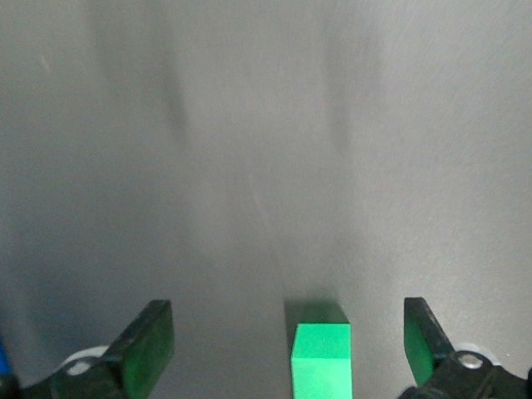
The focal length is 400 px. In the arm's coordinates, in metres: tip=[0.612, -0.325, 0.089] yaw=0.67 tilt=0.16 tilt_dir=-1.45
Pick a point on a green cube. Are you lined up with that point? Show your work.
Green cube: at (323, 366)
Where the gripper would land: (309, 241)
Error right in the picture ≈ 0.009 m
Error up in the picture ≈ -0.061 m
Picture right, in the arm's axes = (cos(yaw), sin(yaw)) = (cos(0.67), sin(0.67)) = (0.784, 0.621)
Picture up, in the arm's axes = (-sin(yaw), cos(yaw)) = (-0.621, 0.784)
Move = error right × picture right + error up × picture up = 0.009 × (0.784, 0.621) + (-0.061) × (-0.621, 0.784) = (0.045, -0.042) m
Goal = tip + move = (0.612, -0.325) + (0.045, -0.042) = (0.657, -0.367) m
Length of the move = √(0.045² + (-0.042)²) = 0.062 m
Lined up (within 0.02 m)? 0.062 ≥ 0.02, so no
